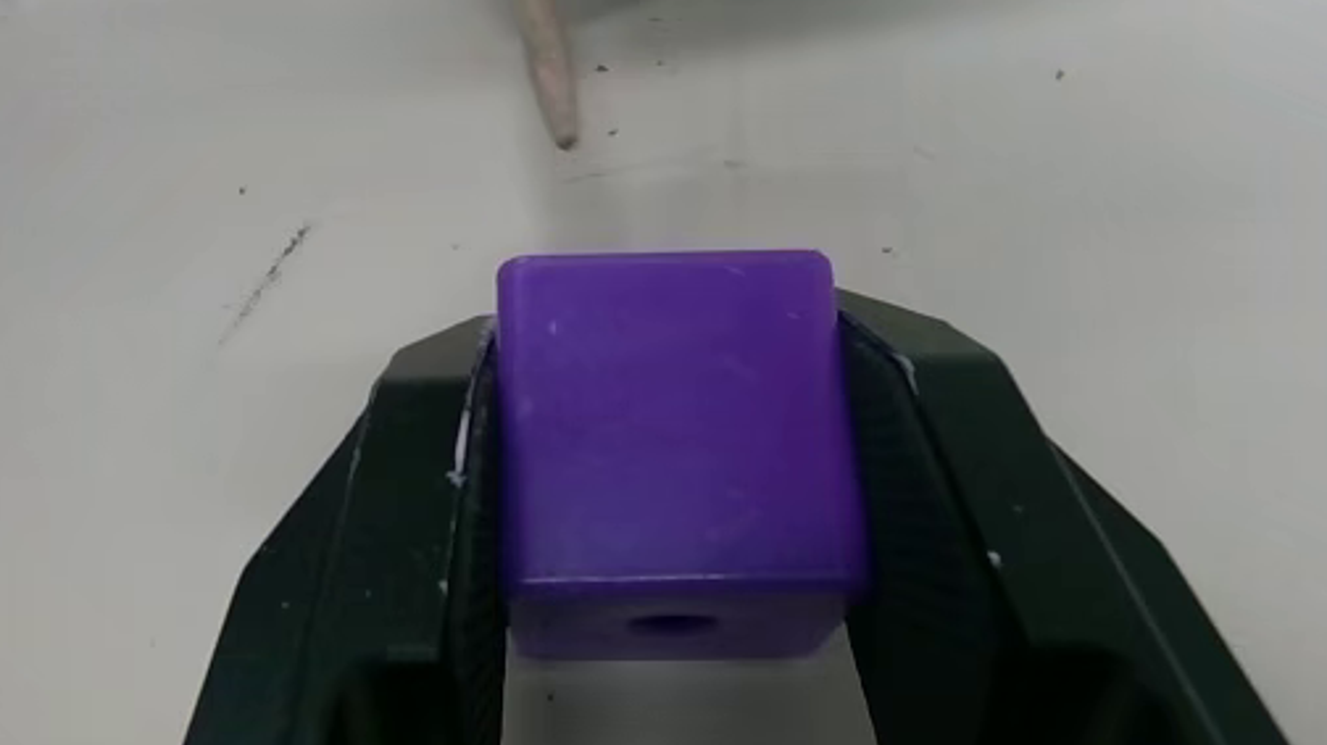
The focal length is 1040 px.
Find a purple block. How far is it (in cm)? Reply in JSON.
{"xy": [680, 490], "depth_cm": 7.8}
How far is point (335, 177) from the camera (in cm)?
12.7
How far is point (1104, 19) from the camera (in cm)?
13.5
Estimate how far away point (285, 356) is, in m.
0.114
